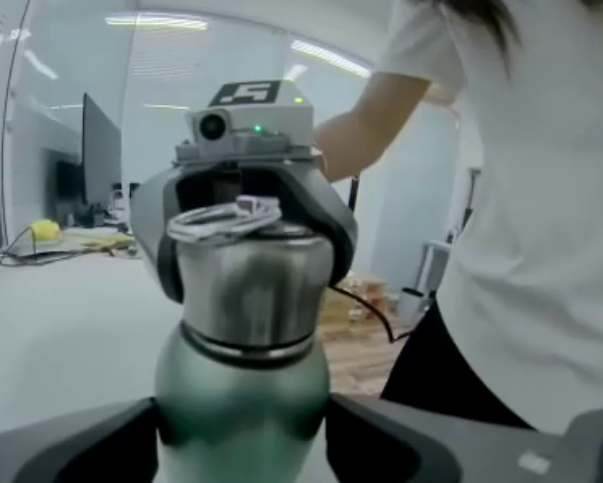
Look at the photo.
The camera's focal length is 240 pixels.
> please estimate depth for the green bottle at (242, 414)
70 millimeters
> What's the spatial distance between the green bottle at (242, 414) and the surface at (96, 193)?
967 millimeters
> I'd like the distance from the camera to the surface at (149, 281).
334 millimeters
> So how far away from us is the surface at (96, 193) in this picture?
683 millimeters
> quick check: the surface at (86, 310) or the surface at (219, 333) closer to cam?
The surface at (219, 333)
> Depth estimate for the surface at (93, 412), please.
55 millimeters
> ok so the surface at (177, 412) and the surface at (23, 174), which one is further away from the camera in this shot
The surface at (23, 174)
